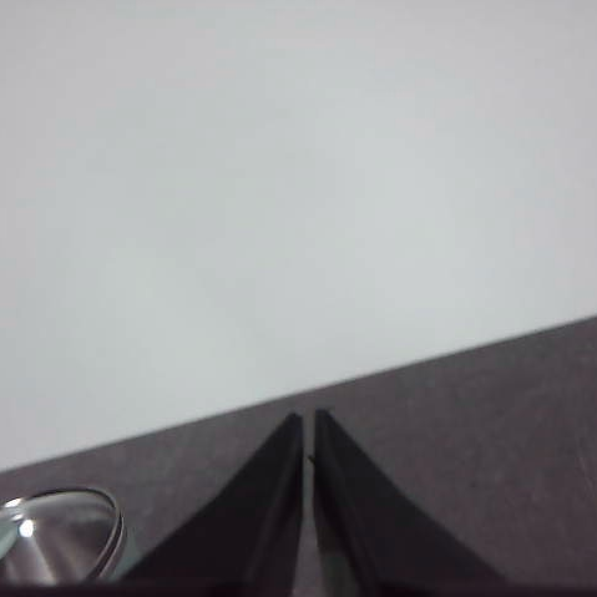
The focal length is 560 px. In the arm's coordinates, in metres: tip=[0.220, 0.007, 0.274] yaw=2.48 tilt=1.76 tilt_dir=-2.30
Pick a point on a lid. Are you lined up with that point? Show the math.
Lid: pixel (23, 541)
Where the gripper would land if it went straight down: below the picture
Error right in the picture ≈ -0.208 m
Error up in the picture ≈ 0.193 m
Picture right, in the arm's axes = (cos(yaw), sin(yaw)) = (cos(2.48), sin(2.48)) = (-0.789, 0.614)
Picture up, in the arm's axes = (-sin(yaw), cos(yaw)) = (-0.614, -0.789)
Move = error right × picture right + error up × picture up = -0.208 × (-0.789, 0.614) + 0.193 × (-0.614, -0.789) = (0.046, -0.280) m
Target = tip + move = (0.220, 0.007) + (0.046, -0.280) = (0.266, -0.273) m
Distance to move = √(0.046² + (-0.280)²) = 0.284 m
Lined up (within 0.02 m)? 0.284 ≥ 0.02, so no
